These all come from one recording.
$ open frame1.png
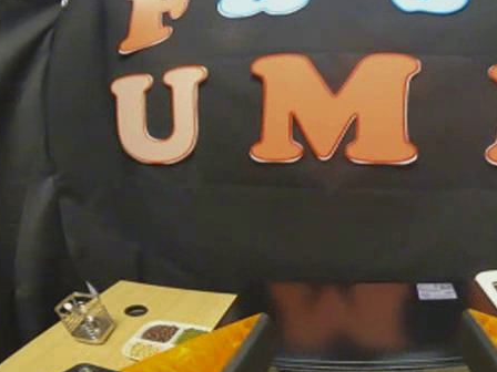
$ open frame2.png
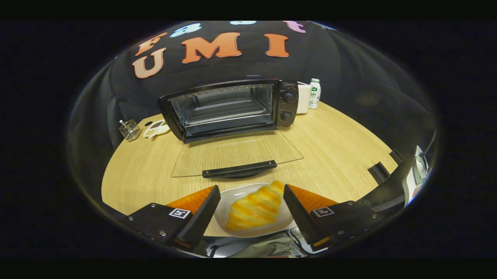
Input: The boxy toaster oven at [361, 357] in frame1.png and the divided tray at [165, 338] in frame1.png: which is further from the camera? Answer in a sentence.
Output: Depth comparison of the boxy toaster oven at [361, 357] in frame1.png and the divided tray at [165, 338] in frame1.png: the farther is the divided tray.
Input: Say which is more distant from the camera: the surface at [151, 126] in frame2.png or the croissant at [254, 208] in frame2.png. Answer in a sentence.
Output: Of the surface at [151, 126] in frame2.png and the croissant at [254, 208] in frame2.png, the one sitting further away is the surface at [151, 126] in frame2.png.
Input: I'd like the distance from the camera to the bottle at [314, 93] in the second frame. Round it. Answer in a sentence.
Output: From the lens, the bottle at [314, 93] in the second frame is about 54 centimetres away.
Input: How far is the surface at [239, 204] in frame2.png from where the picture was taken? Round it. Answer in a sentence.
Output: Judging by eye, the surface at [239, 204] in frame2.png is 20 centimetres from the camera.
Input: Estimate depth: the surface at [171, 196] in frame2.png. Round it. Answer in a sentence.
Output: In camera coordinates, the surface at [171, 196] in frame2.png has a depth of 24 centimetres.
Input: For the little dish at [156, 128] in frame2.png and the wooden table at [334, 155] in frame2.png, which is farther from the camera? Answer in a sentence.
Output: Between the little dish at [156, 128] in frame2.png and the wooden table at [334, 155] in frame2.png, the one lying at greater depth is the little dish.
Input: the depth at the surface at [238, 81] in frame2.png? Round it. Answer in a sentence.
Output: The picture puts the surface at [238, 81] in frame2.png at a depth of 29 centimetres.
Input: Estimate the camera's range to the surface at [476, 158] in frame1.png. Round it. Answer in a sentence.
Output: The z-distance from the camera to the surface at [476, 158] in frame1.png is 69 centimetres.
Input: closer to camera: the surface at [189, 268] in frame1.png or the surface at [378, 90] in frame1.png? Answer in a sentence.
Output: Comparing the surface at [189, 268] in frame1.png with the surface at [378, 90] in frame1.png, the nearer to the camera is the surface at [378, 90] in frame1.png.
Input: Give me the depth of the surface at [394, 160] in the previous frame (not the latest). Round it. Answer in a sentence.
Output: The surface at [394, 160] in the previous frame (not the latest) has a depth from the camera of 75 centimetres.
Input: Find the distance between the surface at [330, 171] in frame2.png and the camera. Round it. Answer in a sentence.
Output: In camera coordinates, the surface at [330, 171] in frame2.png has a depth of 28 centimetres.
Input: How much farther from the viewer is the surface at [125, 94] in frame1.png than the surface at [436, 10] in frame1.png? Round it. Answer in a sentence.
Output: The depth gap between the surface at [436, 10] in frame1.png and the farther surface at [125, 94] in frame1.png is 32 centimetres.
